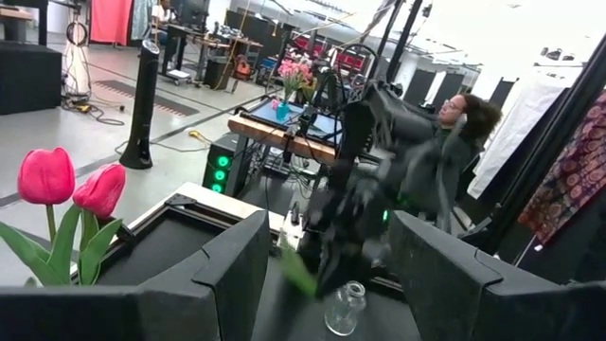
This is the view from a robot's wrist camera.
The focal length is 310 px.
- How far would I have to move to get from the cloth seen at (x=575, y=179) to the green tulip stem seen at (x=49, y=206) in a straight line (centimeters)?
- 317.1 centimeters
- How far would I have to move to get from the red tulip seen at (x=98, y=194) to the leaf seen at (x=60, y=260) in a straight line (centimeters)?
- 6.3 centimeters
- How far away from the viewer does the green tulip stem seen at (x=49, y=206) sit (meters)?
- 0.253 meters
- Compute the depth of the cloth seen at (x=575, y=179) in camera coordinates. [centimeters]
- 239.0 centimeters
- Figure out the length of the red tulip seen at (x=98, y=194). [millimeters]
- 41 millimeters
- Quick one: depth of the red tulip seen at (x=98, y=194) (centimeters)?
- 24.4 centimeters
